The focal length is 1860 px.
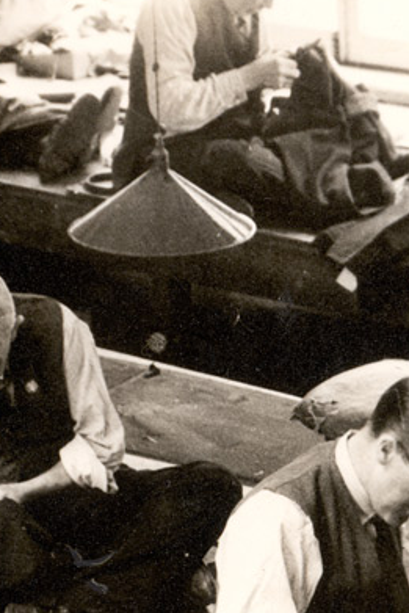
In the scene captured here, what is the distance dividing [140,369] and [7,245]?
2281mm

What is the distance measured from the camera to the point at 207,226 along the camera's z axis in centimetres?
480

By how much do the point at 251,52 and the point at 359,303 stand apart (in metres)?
1.03

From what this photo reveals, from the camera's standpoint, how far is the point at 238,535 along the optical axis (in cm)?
379

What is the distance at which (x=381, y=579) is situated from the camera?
3967 millimetres

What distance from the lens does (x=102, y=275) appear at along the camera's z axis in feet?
25.6

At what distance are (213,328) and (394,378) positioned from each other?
197 cm

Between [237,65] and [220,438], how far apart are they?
1817 millimetres

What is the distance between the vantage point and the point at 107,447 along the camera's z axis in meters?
5.04

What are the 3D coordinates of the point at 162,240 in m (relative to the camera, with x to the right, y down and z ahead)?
(-0.11, -0.17, 4.75)

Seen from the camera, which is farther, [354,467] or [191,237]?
[191,237]

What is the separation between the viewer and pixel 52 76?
9.32 meters

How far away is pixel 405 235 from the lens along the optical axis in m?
6.90

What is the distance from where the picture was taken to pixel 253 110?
23.8ft

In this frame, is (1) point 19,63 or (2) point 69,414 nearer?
(2) point 69,414

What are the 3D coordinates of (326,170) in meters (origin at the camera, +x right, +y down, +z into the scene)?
(0.47, -0.53, 7.17)

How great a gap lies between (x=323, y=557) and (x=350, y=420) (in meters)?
1.67

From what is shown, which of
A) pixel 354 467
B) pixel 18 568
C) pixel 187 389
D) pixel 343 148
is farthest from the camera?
pixel 343 148

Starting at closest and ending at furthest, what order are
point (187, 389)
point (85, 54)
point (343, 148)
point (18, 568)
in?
point (18, 568), point (187, 389), point (343, 148), point (85, 54)

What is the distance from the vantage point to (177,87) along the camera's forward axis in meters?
7.00

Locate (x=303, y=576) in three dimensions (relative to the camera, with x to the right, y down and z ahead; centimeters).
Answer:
(20, 56, 383)

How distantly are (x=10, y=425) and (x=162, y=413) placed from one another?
3.35 feet
